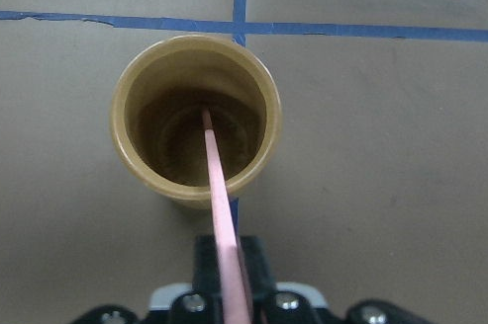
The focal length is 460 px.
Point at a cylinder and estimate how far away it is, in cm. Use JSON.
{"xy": [185, 74], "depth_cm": 25.6}
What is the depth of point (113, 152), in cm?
34.5
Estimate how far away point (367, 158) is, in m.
0.333
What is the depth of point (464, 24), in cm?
35.6
